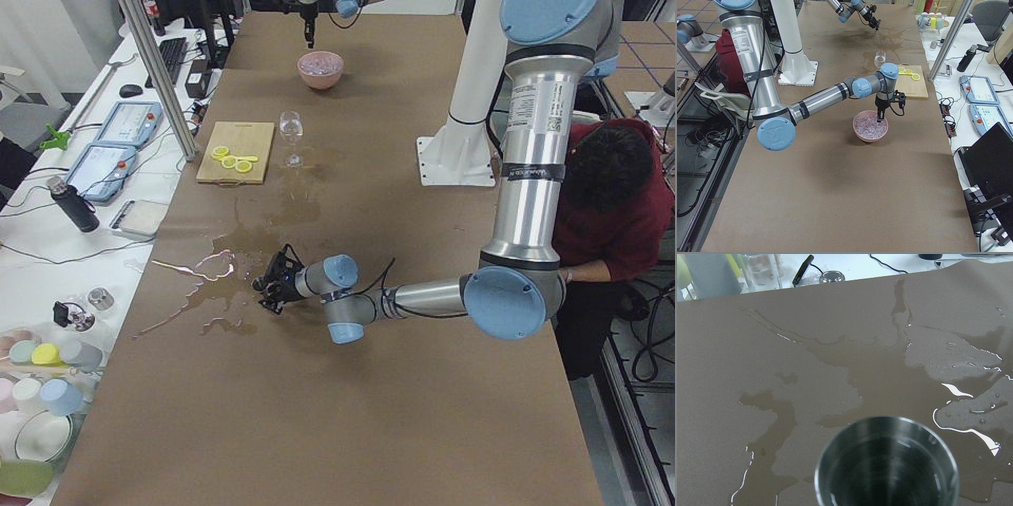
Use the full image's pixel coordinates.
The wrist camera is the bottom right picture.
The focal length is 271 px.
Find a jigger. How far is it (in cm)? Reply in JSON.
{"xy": [886, 470], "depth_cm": 11.8}
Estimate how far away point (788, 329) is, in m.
0.359
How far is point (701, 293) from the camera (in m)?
0.459
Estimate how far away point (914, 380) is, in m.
0.285
